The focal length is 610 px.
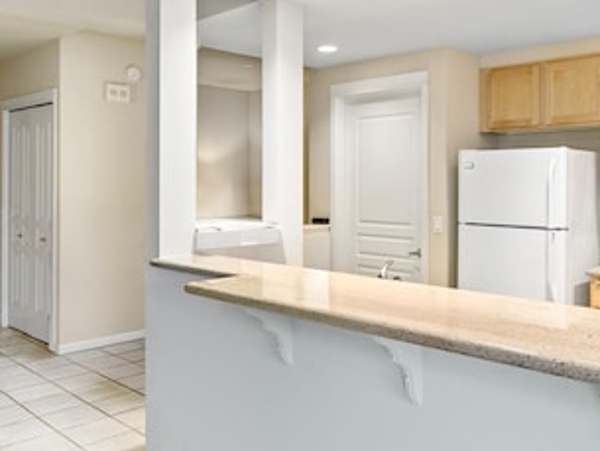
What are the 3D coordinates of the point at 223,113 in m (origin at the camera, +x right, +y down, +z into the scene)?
(-0.47, -0.70, 3.79)

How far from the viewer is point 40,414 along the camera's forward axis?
12.4 feet

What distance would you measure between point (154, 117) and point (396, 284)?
1294 mm

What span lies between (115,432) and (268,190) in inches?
64.9

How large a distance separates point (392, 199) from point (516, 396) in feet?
11.5

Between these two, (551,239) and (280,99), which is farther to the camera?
(551,239)

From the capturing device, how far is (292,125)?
288 centimetres

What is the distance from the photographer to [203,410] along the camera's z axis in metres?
2.42

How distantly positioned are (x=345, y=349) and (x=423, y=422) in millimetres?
323

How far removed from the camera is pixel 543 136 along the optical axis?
14.8ft

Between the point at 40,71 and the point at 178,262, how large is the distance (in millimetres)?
3330

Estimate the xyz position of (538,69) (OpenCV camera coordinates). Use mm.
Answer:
(1732, -1129, 4183)

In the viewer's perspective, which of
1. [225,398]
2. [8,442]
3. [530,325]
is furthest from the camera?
[8,442]

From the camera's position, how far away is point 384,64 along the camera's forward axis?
15.4ft

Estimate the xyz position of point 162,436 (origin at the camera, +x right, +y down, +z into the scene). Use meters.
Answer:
(-0.54, 0.84, 2.64)

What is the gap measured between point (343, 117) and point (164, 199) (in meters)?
2.90

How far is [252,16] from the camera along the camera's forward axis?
317cm

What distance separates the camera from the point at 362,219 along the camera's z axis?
5090mm

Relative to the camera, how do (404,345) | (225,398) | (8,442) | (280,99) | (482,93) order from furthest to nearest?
(482,93)
(8,442)
(280,99)
(225,398)
(404,345)

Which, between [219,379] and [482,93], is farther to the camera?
[482,93]

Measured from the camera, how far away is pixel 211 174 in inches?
146

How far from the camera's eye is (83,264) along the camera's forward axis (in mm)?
4939

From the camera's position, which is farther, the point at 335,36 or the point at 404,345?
the point at 335,36
